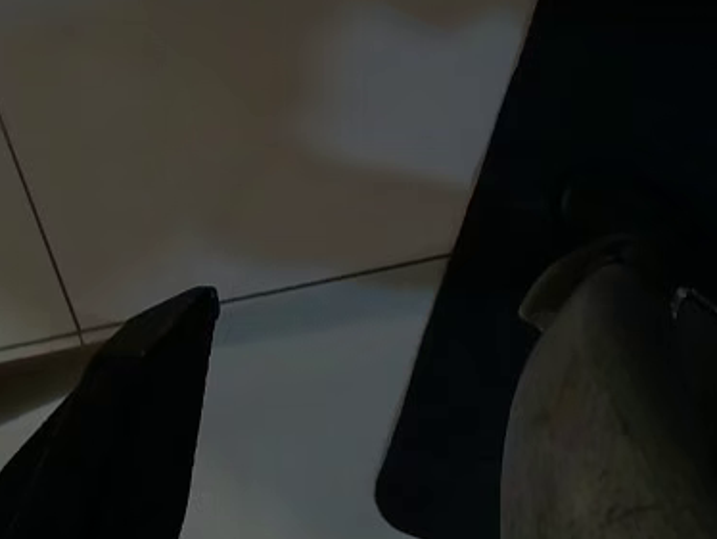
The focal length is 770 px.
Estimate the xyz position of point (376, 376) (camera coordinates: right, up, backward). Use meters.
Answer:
(0.015, -0.083, -0.603)

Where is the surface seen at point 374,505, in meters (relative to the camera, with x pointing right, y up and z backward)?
(0.014, -0.193, -0.643)

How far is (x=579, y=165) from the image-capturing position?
531mm

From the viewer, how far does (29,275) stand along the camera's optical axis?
2.025 feet

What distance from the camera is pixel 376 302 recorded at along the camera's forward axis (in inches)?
22.92

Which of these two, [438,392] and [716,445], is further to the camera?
[438,392]

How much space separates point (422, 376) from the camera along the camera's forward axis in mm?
603

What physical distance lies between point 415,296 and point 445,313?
1.10 inches

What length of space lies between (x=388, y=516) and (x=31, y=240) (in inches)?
14.27

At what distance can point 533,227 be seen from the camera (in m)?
0.553

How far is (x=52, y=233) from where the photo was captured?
0.608 metres

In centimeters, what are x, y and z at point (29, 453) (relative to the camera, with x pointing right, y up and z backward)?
(-3.1, -1.8, -7.6)

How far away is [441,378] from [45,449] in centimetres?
54.0

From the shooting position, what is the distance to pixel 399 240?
0.564 m

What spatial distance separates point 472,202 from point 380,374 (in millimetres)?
153

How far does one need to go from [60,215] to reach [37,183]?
0.030 meters

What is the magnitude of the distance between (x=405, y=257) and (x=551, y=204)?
4.41 inches

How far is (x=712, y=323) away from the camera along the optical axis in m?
0.095

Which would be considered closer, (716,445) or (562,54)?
(716,445)

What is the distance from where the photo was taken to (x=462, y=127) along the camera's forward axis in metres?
0.535
